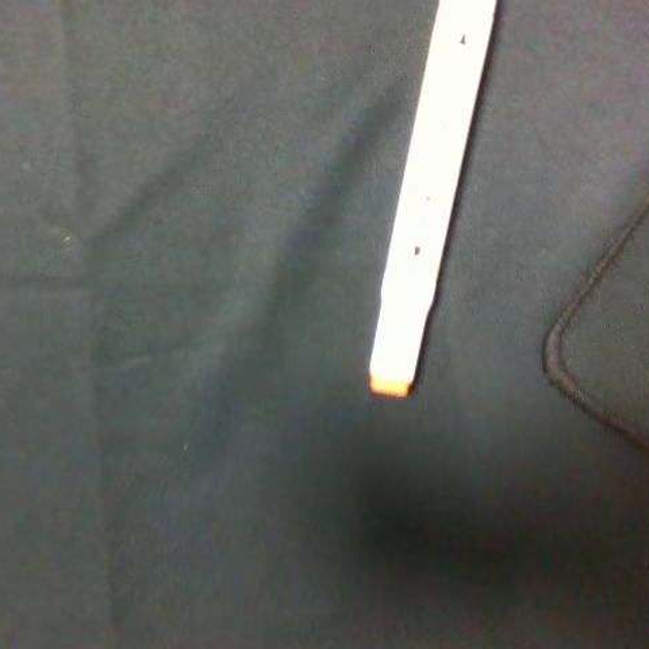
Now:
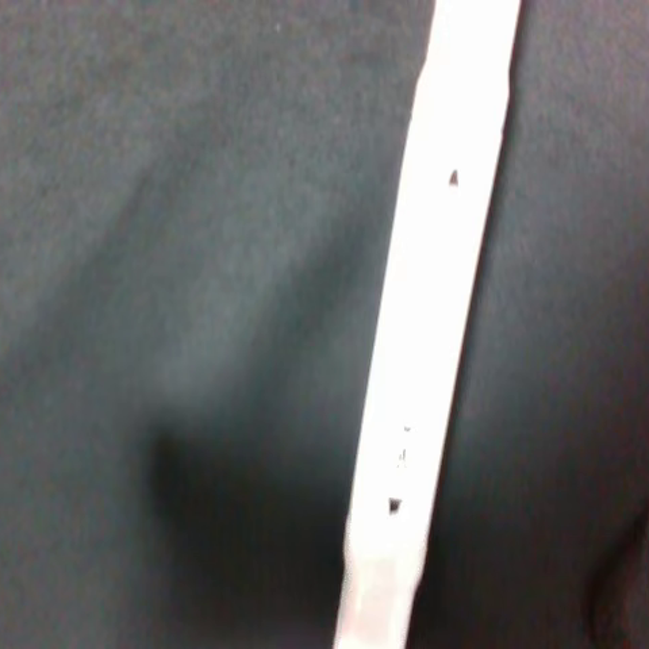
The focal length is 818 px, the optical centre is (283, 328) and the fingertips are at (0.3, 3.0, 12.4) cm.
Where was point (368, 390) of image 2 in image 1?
[401, 187]
